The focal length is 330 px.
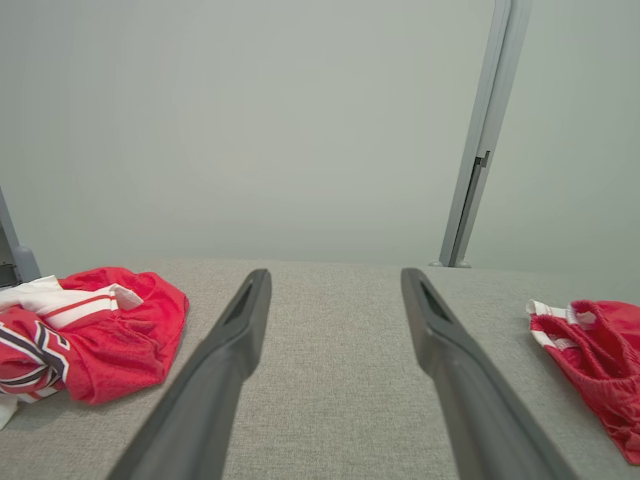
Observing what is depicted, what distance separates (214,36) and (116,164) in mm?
317

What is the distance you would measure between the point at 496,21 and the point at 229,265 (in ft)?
2.072

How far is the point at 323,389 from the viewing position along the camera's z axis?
0.255 m

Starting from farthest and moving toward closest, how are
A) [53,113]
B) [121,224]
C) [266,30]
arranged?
[121,224] > [53,113] > [266,30]

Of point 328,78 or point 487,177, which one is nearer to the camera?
point 328,78

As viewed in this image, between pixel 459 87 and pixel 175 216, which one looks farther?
pixel 175 216

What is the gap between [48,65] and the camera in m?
0.596

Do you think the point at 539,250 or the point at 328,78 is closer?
the point at 328,78

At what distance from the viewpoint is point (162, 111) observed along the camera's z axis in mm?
635

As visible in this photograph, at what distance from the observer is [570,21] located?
0.562m

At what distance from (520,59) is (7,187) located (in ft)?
3.482

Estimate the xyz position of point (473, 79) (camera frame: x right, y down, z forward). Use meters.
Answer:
(0.293, -0.309, 0.606)

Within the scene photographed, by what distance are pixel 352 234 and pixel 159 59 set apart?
1.633ft

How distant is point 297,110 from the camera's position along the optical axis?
2.077 feet

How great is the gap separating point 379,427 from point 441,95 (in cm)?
59.9

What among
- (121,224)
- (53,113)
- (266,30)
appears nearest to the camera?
(266,30)

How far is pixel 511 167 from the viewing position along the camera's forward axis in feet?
2.239

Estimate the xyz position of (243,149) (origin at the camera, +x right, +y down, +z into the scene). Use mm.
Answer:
(-152, -179, 665)

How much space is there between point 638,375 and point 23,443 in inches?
16.14

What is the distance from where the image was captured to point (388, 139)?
2.147ft

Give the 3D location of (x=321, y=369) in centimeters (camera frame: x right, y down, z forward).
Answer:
(0.2, 10.7, 27.4)

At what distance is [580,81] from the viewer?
60.4cm

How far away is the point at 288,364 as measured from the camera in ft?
0.912
